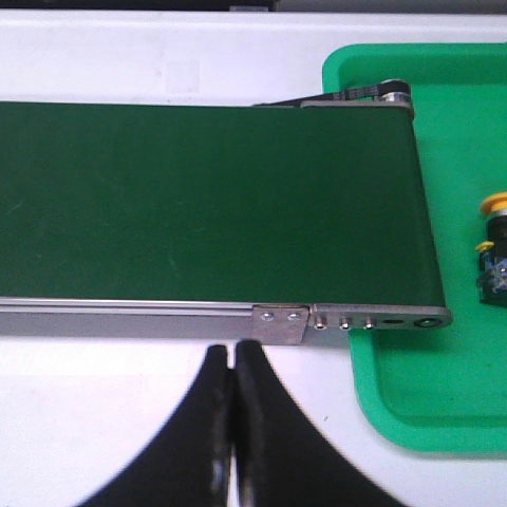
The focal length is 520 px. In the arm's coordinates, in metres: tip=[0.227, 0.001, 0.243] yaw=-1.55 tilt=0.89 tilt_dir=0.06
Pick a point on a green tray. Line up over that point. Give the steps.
Green tray: at (484, 385)
Where the gripper would land: (263, 489)
Offset right in the image: about 0.146 m
Offset up in the image: about 0.061 m
Image right, in the arm's axes = (cos(yaw), sin(yaw)) = (cos(-1.55), sin(-1.55)) = (0.021, -1.000)
Image up, in the arm's axes = (-sin(yaw), cos(yaw)) = (1.000, 0.021)
Move = offset right * image right + offset up * image up = 0.146 * (0.021, -1.000) + 0.061 * (1.000, 0.021) = (0.064, -0.145) m
Goal = tip + move = (0.227, 0.001) + (0.064, -0.145) = (0.291, -0.144) m
Length of the move = sqrt(0.064^2 + (-0.145)^2) = 0.158 m
Already lined up (within 0.02 m)? 0.158 >= 0.02, so no
